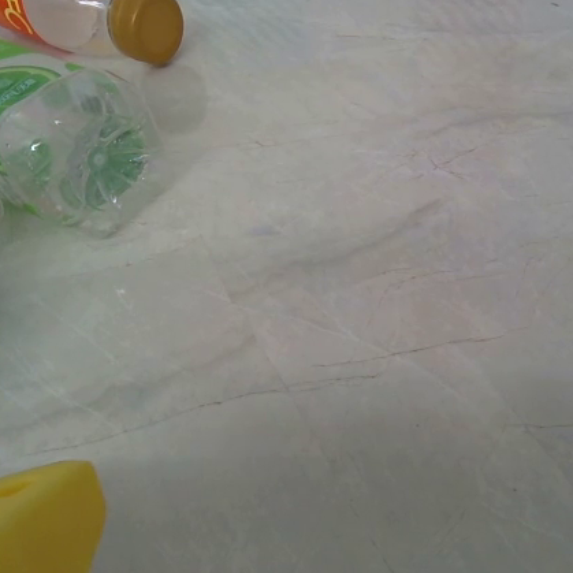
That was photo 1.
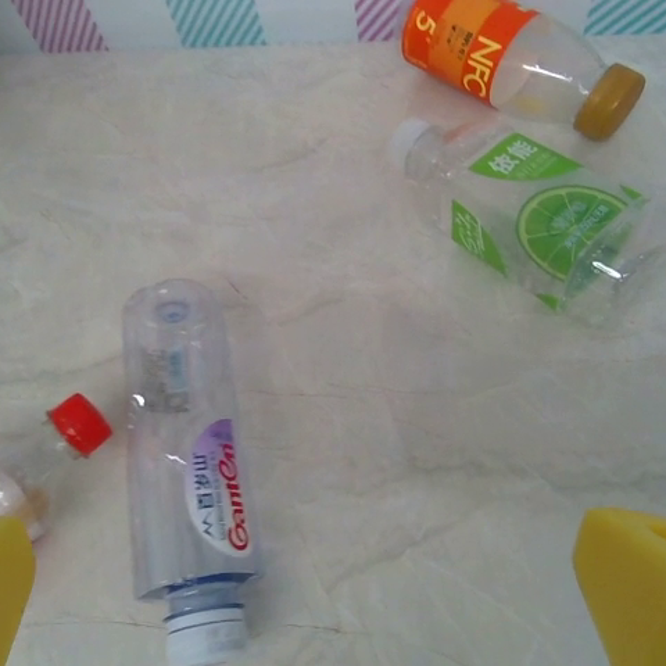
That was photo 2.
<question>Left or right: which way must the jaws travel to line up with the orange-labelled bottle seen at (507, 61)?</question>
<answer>right</answer>
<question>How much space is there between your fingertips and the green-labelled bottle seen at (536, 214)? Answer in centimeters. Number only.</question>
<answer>22.2</answer>
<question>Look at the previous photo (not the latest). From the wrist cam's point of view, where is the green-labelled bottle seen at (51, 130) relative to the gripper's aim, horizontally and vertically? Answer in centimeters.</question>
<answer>left 11.7, then up 3.5</answer>
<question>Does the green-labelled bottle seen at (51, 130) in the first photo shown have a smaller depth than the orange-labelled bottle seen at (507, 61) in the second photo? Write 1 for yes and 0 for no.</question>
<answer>1</answer>
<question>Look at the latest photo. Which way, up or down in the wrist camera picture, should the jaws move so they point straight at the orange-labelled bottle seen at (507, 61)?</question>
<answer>up</answer>
